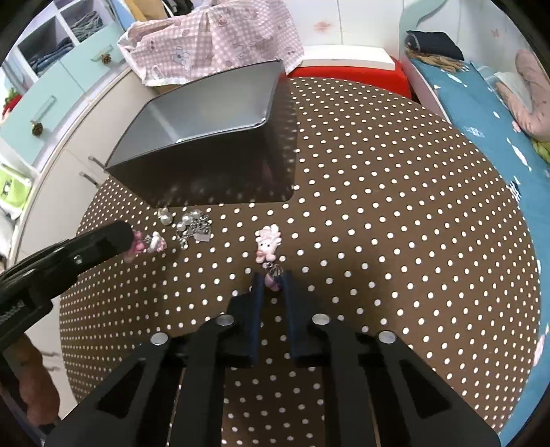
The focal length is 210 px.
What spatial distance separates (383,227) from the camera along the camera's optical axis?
12.7cm

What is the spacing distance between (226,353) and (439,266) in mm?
133

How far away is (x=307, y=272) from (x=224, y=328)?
2.74 inches

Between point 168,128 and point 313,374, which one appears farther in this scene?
point 168,128

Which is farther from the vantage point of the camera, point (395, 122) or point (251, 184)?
point (395, 122)

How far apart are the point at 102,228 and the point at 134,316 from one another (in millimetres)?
96

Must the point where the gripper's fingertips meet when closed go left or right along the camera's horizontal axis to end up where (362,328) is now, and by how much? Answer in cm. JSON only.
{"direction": "right", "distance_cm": 5.2}

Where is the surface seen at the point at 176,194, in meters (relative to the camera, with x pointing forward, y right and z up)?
(0.159, -0.077, 0.028)

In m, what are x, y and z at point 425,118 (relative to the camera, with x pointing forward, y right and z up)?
(0.154, 0.159, 0.114)

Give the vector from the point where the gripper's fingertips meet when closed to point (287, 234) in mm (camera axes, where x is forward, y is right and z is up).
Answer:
(13, 10, 33)

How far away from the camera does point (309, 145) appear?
17.1 centimetres

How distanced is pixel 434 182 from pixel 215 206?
18.0 cm

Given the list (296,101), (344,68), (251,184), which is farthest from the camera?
(344,68)

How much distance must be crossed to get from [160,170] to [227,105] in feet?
0.319

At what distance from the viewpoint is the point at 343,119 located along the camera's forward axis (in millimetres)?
175

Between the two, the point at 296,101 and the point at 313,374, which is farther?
the point at 296,101

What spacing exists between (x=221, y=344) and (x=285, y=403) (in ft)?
0.245

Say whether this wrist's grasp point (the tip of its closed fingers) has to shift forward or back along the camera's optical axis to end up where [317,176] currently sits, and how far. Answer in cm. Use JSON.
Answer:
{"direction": "forward", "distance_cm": 2.6}

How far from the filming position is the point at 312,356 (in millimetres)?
63

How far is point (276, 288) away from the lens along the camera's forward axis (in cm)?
12.9

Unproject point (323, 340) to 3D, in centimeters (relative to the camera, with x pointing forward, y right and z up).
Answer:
(6.9, 1.9, -4.1)

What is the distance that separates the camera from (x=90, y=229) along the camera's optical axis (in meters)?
0.217

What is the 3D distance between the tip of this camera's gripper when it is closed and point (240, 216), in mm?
60

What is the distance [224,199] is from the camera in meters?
0.161

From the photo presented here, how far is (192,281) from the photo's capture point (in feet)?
0.479

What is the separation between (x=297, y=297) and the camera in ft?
0.311

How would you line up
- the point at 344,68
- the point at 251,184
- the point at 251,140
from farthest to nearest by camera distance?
the point at 344,68
the point at 251,184
the point at 251,140
